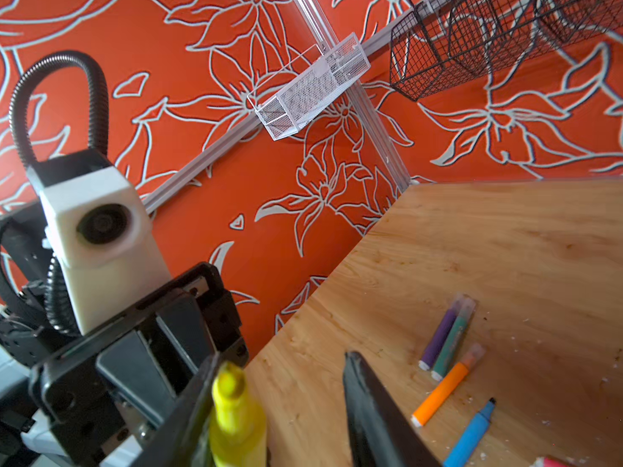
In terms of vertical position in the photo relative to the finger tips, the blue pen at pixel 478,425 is further down.
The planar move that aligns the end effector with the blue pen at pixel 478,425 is 228 millimeters right and 276 millimeters down.
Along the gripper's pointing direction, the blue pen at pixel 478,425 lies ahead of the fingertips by 122 millimeters.
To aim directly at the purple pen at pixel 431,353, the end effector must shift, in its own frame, down.
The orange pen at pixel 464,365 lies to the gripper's right.
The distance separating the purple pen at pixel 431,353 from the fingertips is 426 millimeters.
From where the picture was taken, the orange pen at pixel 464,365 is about 388 millimeters away.
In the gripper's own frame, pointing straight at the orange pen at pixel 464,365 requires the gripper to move down.
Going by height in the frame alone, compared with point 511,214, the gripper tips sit lower.
